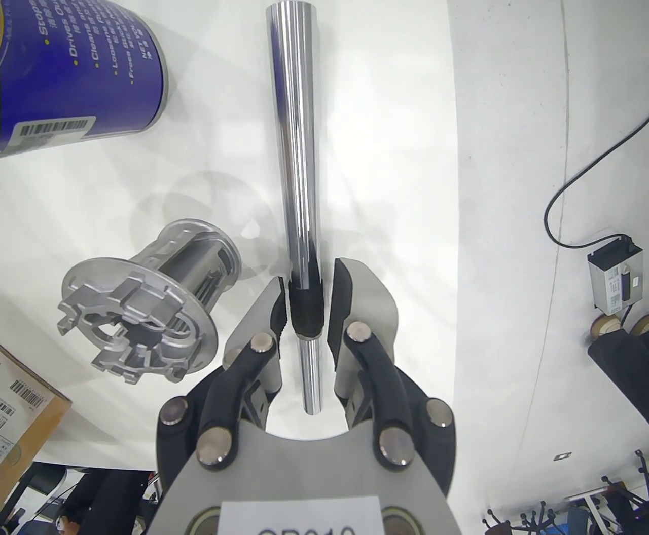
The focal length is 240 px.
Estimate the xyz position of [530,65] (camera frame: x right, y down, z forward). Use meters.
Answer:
(0.488, -0.457, 0.500)

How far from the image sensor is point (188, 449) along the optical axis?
2.55 inches

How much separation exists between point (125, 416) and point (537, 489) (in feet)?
7.712

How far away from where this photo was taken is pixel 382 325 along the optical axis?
0.089 m

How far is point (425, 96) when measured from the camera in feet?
0.360

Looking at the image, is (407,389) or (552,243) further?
(552,243)

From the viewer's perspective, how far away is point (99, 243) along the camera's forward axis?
145mm

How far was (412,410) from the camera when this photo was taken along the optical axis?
70 millimetres

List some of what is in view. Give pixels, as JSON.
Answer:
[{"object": "cast metal hub", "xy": [148, 304]}, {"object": "chrome rod", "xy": [297, 153]}, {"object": "blue spray can", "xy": [75, 66]}]

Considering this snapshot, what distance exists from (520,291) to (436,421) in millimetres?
1010

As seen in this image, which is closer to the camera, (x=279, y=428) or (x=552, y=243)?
(x=279, y=428)

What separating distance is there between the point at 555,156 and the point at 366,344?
85.9cm

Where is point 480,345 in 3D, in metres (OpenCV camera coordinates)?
(0.652, 0.323, 0.958)

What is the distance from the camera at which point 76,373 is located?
8.35 inches

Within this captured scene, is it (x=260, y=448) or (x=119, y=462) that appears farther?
(x=119, y=462)

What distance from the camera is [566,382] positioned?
1045mm

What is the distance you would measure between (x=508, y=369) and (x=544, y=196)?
76.5cm

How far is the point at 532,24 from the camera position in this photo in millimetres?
459
